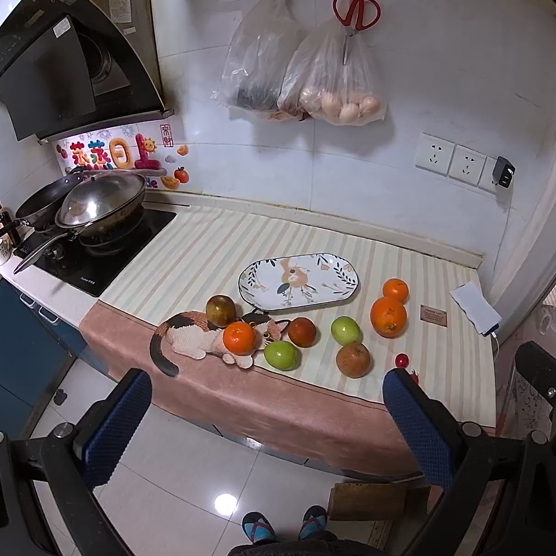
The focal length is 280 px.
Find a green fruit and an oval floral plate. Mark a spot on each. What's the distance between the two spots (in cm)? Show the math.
Green fruit: pixel (281, 353), depth: about 49.3 cm
Oval floral plate: pixel (311, 279), depth: about 66.0 cm
Difference in the image plane: about 15.9 cm
Depth difference = 66.0 - 49.3 = 16.7 cm
Straight-line distance = sqrt(difference in the image plane^2 + depth difference^2) = sqrt(15.9^2 + 16.7^2) = 23.1 cm
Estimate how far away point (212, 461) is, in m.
1.02
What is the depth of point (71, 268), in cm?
73.8
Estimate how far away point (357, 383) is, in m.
0.48
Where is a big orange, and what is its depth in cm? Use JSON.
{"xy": [387, 314], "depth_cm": 51.2}
